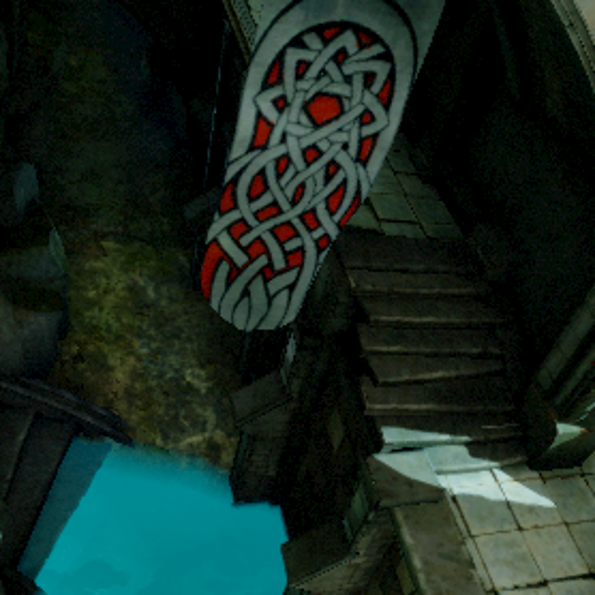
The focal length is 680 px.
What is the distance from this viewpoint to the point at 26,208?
591 inches

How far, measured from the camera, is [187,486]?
1443 cm

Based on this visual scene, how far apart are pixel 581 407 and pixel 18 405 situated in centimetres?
1078

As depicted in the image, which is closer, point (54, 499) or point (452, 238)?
point (452, 238)

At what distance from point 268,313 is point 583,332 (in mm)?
4279

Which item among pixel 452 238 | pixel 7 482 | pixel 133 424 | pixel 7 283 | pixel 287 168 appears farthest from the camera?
pixel 133 424

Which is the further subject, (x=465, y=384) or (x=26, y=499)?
(x=26, y=499)

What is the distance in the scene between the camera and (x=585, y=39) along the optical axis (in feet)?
23.0

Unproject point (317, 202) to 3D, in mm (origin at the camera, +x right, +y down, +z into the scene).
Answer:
(267, -955, 7623)

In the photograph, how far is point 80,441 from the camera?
47.9 feet

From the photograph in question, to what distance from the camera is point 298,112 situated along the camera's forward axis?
22.3ft

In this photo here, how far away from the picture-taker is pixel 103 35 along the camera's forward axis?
84.0 ft

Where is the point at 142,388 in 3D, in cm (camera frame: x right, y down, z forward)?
(-332, 212, 1547)

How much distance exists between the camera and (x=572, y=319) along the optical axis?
919 centimetres

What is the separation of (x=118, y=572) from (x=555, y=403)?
8.90 m

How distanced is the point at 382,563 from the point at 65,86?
59.9 feet

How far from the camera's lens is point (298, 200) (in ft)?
24.8

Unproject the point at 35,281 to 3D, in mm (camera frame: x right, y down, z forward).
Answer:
(-5010, -157, 14376)

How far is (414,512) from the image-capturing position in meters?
8.72

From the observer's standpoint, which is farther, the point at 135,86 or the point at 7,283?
the point at 135,86

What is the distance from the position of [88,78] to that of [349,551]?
18575mm

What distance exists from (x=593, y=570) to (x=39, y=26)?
1332 centimetres

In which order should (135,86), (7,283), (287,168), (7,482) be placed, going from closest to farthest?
(287,168)
(7,482)
(7,283)
(135,86)
